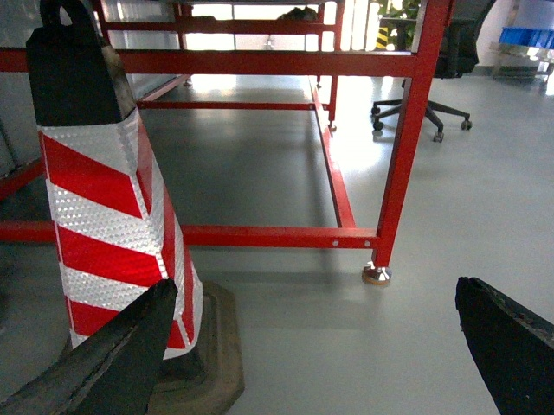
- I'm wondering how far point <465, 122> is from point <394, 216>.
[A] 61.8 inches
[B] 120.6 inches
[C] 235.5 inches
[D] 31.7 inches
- [A]
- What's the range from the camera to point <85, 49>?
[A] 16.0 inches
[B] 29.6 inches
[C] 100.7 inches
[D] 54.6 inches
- [A]
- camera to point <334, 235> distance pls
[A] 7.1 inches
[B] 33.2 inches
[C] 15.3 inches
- [B]
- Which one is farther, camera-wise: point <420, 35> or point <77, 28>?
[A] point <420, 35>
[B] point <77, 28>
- [A]
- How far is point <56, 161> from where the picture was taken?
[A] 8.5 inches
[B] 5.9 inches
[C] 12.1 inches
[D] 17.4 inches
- [D]
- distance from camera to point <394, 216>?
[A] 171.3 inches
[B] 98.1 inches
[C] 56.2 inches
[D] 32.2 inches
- [D]
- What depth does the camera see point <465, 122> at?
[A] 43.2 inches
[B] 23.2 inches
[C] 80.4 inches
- [C]
